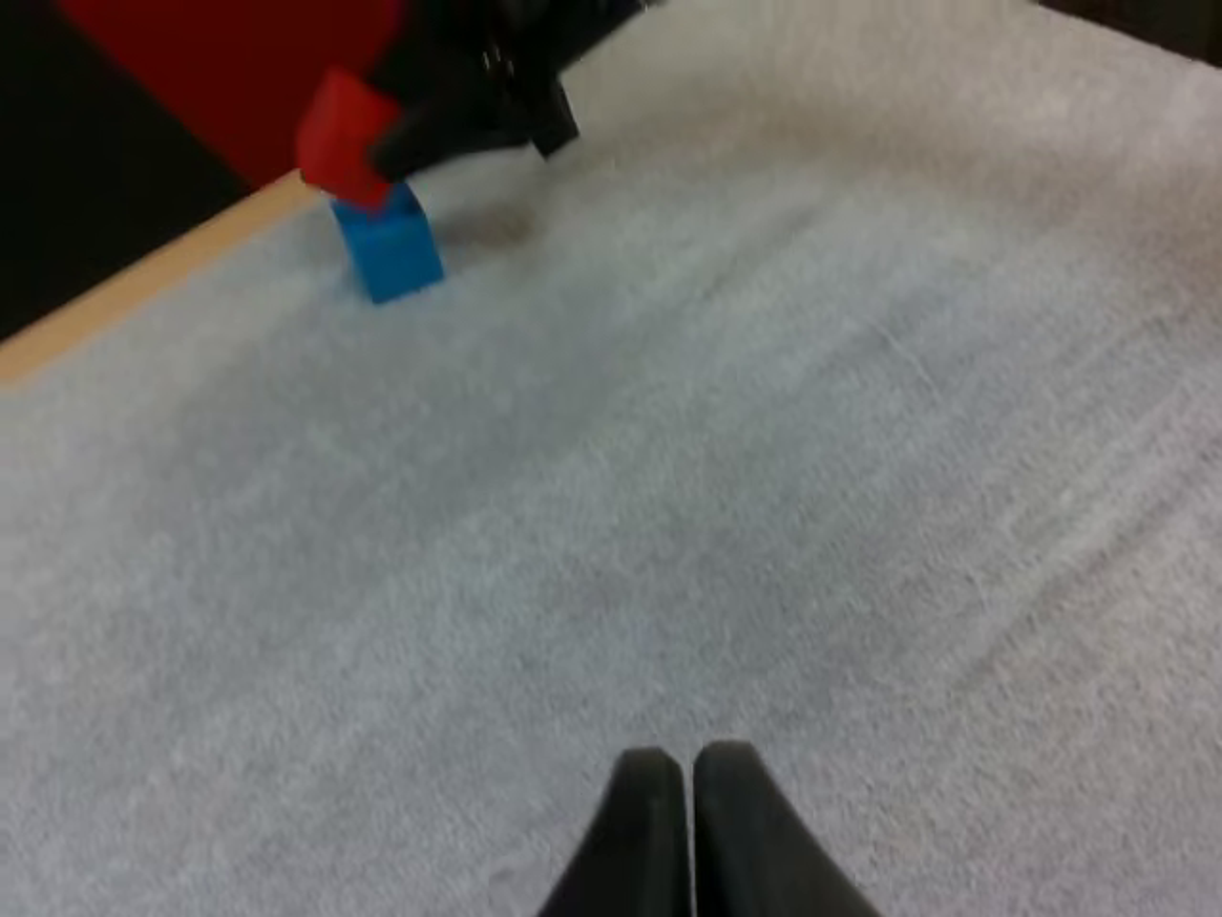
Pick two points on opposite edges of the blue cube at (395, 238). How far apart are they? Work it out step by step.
Actual span ≈ 3.8 cm
Edge pixels: (353, 253), (428, 227)
Span in the image = √((428 − 353)² + (253 − 227)²) = 79 px
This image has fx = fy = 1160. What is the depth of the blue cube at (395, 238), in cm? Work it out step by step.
Depth = focal length × actual span ÷ span in the image = 1160 × 3.8 ÷ 79 = 55.8 cm
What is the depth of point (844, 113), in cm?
64.6
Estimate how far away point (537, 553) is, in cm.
47.6
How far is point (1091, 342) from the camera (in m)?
0.520
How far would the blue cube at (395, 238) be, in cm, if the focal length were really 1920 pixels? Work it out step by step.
Depth = focal length × actual span ÷ span in the image = 1920 × 3.8 ÷ 79 = 92.4 cm
